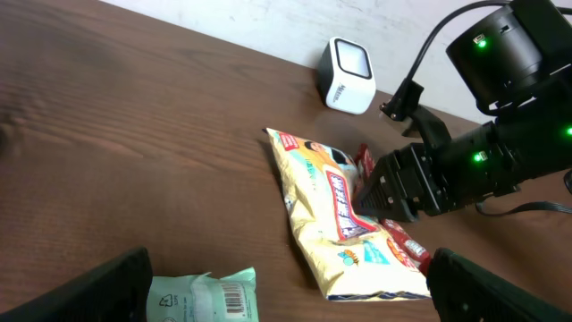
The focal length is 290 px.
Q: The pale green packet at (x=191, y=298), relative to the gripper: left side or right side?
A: Left.
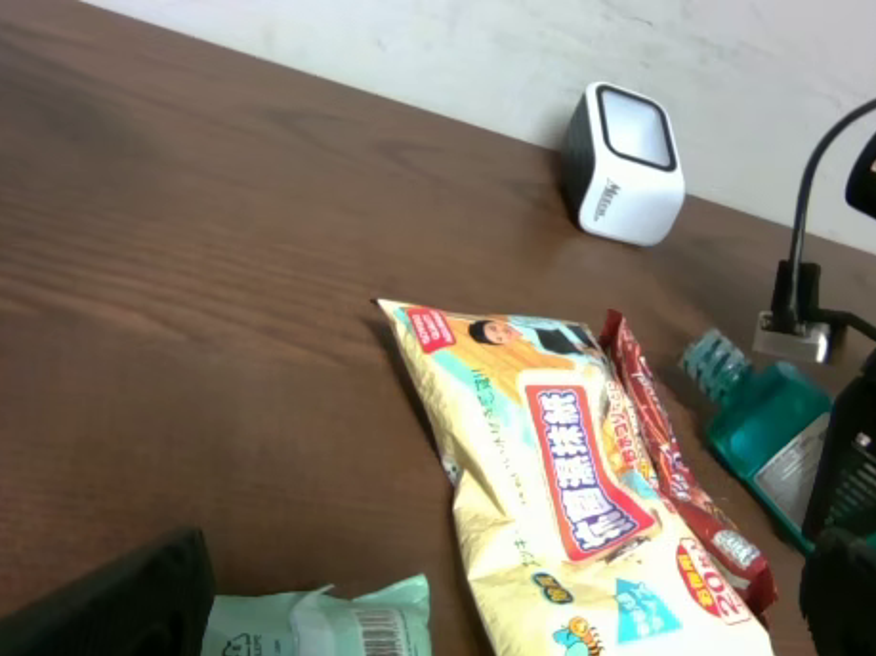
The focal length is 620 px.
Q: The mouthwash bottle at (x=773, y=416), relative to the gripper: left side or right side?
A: Right.
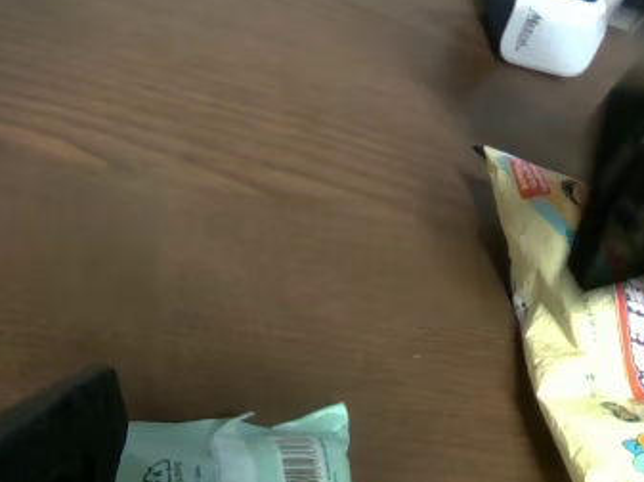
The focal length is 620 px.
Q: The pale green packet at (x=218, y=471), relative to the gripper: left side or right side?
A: Left.
